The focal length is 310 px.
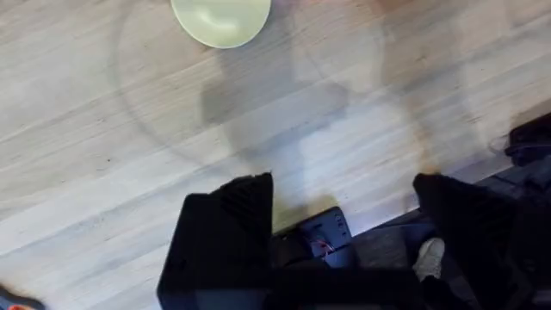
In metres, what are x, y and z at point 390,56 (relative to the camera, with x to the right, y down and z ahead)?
(0.160, -0.138, 0.427)

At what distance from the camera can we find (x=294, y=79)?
1.372 ft

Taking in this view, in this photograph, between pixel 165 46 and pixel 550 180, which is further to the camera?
pixel 550 180

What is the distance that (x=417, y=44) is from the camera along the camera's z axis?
42.7 centimetres

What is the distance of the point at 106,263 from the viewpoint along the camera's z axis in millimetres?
477

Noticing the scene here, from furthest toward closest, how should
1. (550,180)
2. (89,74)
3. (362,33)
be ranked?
(550,180)
(362,33)
(89,74)

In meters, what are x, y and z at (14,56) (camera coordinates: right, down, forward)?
(-0.297, -0.117, 0.359)

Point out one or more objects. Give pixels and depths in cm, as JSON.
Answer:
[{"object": "pale yellow-cream plate", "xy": [221, 16], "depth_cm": 37.4}]

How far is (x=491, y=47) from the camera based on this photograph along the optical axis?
0.444 meters

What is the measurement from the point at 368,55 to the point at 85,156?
1.311ft

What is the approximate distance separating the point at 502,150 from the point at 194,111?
49.2 cm

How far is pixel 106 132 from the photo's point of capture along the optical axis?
15.96 inches

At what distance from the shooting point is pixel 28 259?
1.491 feet

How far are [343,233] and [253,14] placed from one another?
35.4 cm

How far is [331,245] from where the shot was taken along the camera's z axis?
516 mm

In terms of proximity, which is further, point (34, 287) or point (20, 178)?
point (34, 287)

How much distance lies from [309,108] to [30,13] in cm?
34.4

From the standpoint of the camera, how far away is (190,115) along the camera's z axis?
0.415m
